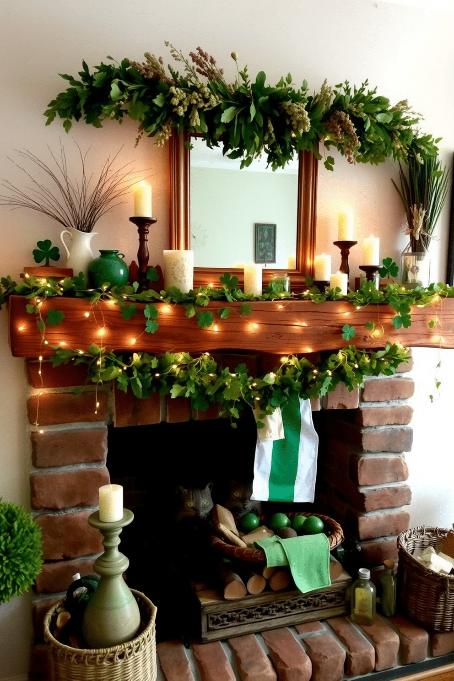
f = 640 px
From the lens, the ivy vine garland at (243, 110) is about 185 cm away.
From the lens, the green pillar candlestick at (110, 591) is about 165 cm away.
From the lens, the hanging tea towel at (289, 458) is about 209 cm away.
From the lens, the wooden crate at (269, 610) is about 199 cm away.
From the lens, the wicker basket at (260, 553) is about 193 cm away.
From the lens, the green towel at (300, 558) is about 196 cm away.
